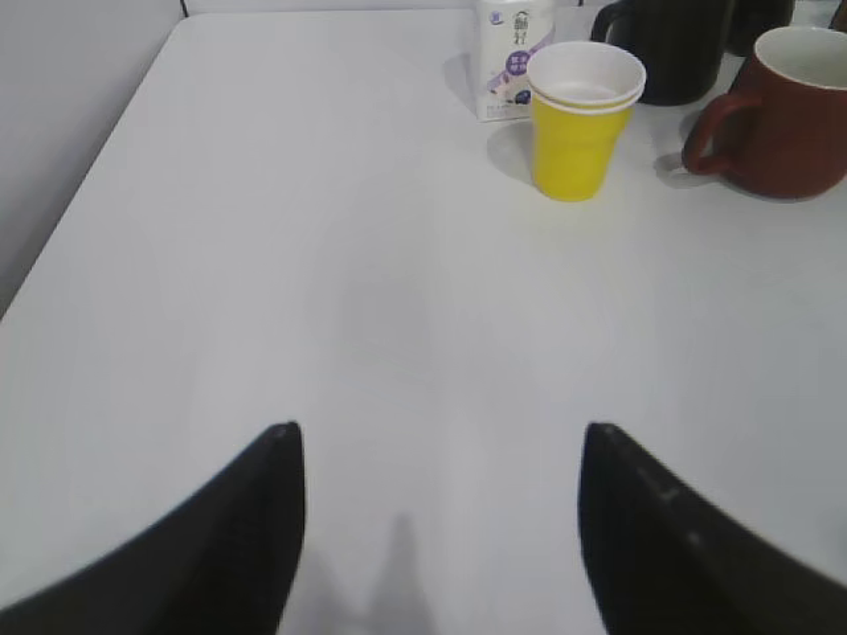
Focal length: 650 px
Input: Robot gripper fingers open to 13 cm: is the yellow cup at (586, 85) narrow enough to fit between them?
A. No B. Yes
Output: B
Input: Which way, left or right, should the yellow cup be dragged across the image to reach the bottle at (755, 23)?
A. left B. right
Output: B
